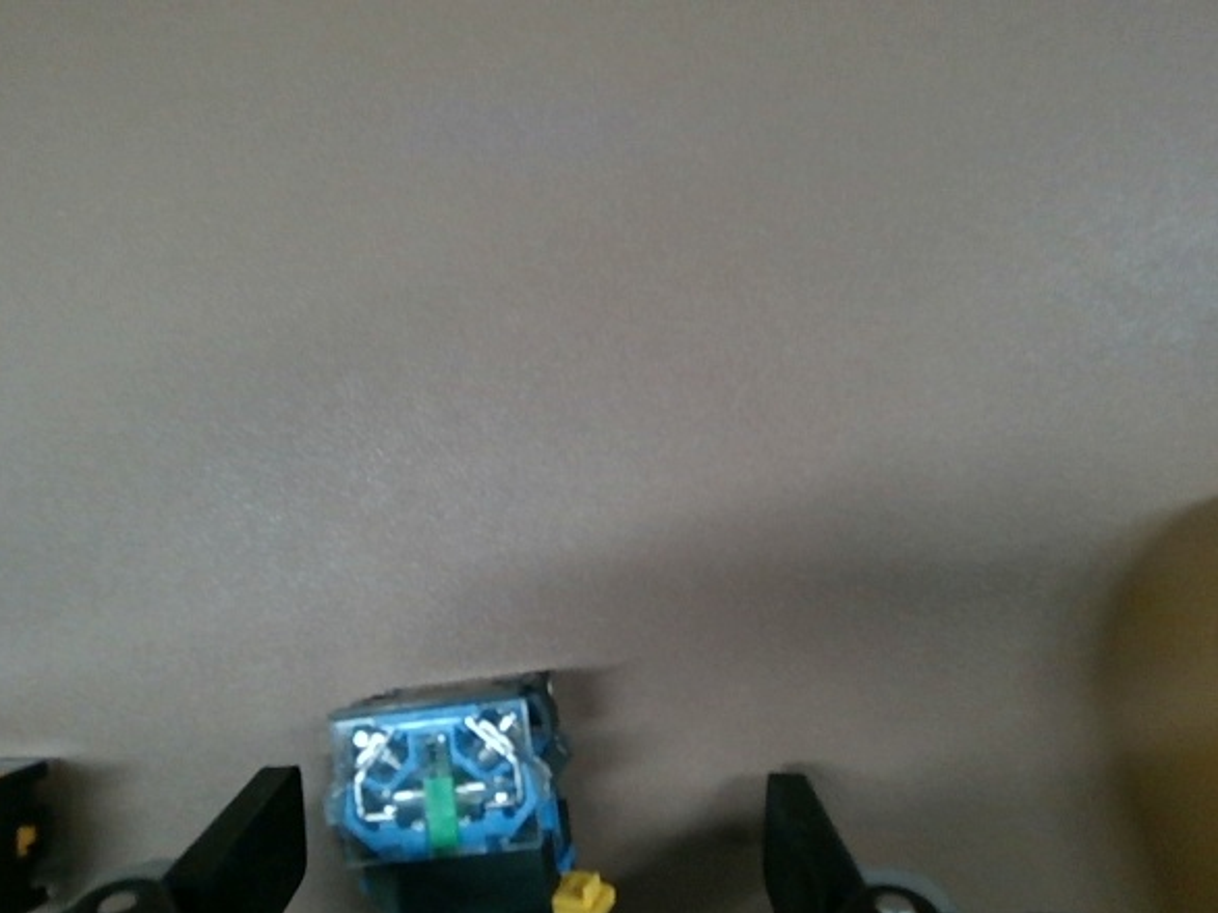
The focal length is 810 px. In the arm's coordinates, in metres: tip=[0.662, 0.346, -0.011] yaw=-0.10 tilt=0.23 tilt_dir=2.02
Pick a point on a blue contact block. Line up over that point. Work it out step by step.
Blue contact block: at (438, 799)
Where the gripper would land: (543, 793)
Error right in the picture ≈ -0.009 m
Error up in the picture ≈ 0.010 m
Picture right, in the arm's axes = (cos(yaw), sin(yaw)) = (cos(-0.10), sin(-0.10)) = (0.995, -0.100)
Picture up, in the arm's axes = (-sin(yaw), cos(yaw)) = (0.100, 0.995)
Move = error right × picture right + error up × picture up = -0.009 × (0.995, -0.100) + 0.010 × (0.100, 0.995) = (-0.008, 0.011) m
Target = tip + move = (0.662, 0.346) + (-0.008, 0.011) = (0.654, 0.357) m
Length of the move = √((-0.008)² + 0.011²) = 0.014 m
Already lined up (within 0.02 m)? 0.014 < 0.02, so yes
